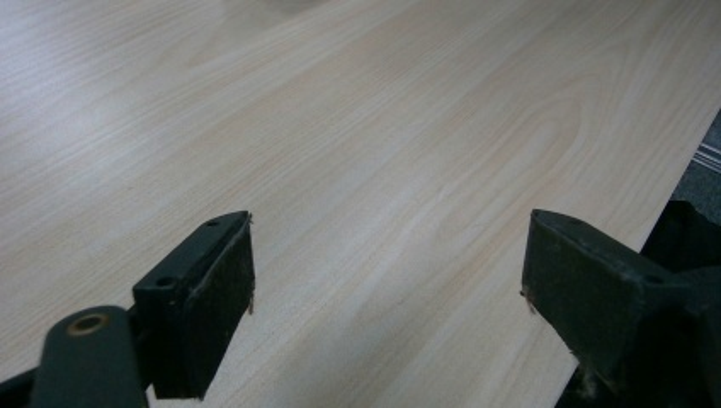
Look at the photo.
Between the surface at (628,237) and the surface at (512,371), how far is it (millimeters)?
84
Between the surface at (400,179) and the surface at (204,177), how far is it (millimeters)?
90
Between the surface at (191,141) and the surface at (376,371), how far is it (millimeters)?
137
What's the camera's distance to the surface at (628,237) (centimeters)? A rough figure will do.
16
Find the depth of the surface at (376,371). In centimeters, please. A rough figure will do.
13
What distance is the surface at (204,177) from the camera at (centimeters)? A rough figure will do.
17
